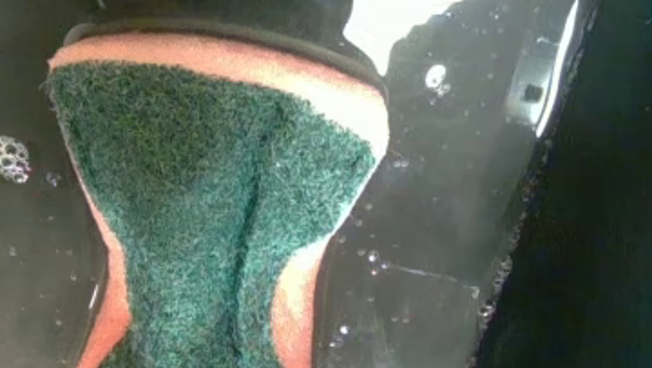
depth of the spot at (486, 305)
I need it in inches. 5.1 inches
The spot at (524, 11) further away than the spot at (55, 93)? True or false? True
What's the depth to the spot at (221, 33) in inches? 4.2 inches
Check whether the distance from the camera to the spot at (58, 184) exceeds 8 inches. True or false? False
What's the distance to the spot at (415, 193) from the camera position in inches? 4.7 inches
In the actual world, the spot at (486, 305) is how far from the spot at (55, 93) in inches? 3.8 inches
